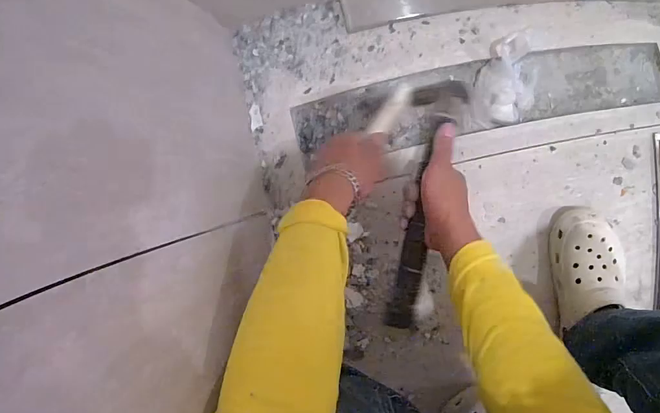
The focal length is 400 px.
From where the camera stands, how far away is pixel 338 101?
59.5cm

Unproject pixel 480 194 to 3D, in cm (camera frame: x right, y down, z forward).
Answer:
(21.1, -2.0, 54.0)

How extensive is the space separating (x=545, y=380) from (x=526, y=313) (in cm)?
7.1

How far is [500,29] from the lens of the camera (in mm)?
512

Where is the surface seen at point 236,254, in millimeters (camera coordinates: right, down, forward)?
(-107, 52, 447)

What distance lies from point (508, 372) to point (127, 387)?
300mm

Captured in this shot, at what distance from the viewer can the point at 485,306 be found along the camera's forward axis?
0.349 metres

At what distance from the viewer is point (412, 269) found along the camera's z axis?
1.537 feet

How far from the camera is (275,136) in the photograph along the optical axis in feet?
1.918

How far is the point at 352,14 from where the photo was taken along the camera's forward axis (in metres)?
0.541

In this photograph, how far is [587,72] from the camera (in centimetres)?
52.1

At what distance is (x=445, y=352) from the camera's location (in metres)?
0.557

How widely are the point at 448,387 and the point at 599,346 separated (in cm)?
27.5

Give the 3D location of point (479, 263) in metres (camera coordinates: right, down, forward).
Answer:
(0.146, 0.055, 0.373)

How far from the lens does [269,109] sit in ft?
1.915
